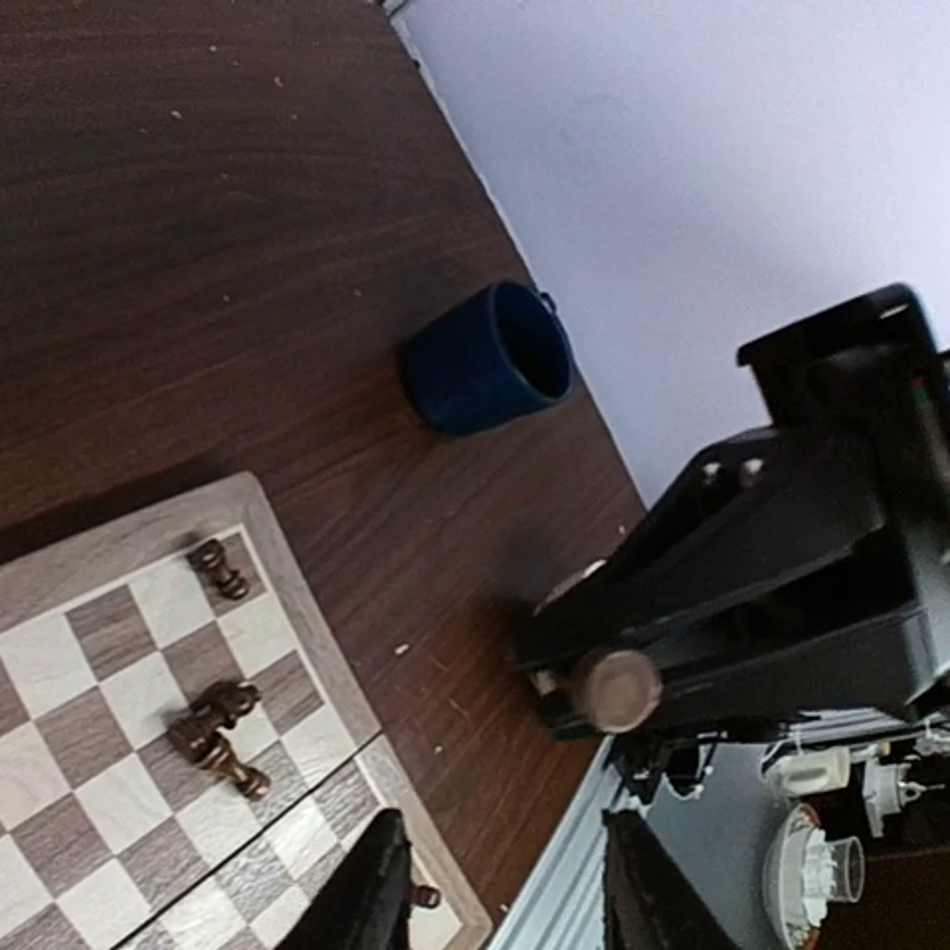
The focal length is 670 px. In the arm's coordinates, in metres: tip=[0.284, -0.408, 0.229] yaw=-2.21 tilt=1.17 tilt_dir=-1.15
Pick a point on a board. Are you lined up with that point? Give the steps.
Board: at (30, 812)
Where the gripper would land if lowered vertically: (115, 796)
Offset right in the image ≈ -0.033 m
Offset up in the image ≈ -0.013 m
Image right, in the arm's axes = (cos(yaw), sin(yaw)) = (cos(-2.21), sin(-2.21)) = (-0.597, -0.803)
Image up, in the arm's axes = (-sin(yaw), cos(yaw)) = (0.803, -0.597)
Move = offset right · image right + offset up · image up = -0.033 · (-0.597, -0.803) + (-0.013) · (0.803, -0.597) = (0.009, 0.034) m
New position = tip + move = (0.284, -0.408) + (0.009, 0.034) = (0.293, -0.374) m
Distance to move = √(0.009² + 0.034²) = 0.035 m
Lined up (within 0.02 m)? 0.035 ≥ 0.02, so no
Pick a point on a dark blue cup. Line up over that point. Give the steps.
Dark blue cup: at (491, 365)
Where the gripper would land if lowered vertically: (115, 796)
Offset right in the image ≈ 0.146 m
Offset up in the image ≈ 0.262 m
Image right, in the arm's axes = (cos(yaw), sin(yaw)) = (cos(-2.21), sin(-2.21)) = (-0.597, -0.803)
Image up, in the arm's axes = (-sin(yaw), cos(yaw)) = (0.803, -0.597)
Move = offset right · image right + offset up · image up = 0.146 · (-0.597, -0.803) + 0.262 · (0.803, -0.597) = (0.123, -0.274) m
New position = tip + move = (0.284, -0.408) + (0.123, -0.274) = (0.407, -0.682) m
Distance to move = √(0.123² + (-0.274)²) = 0.300 m
Lined up before the move (within 0.02 m)? 0.300 ≥ 0.02, so no
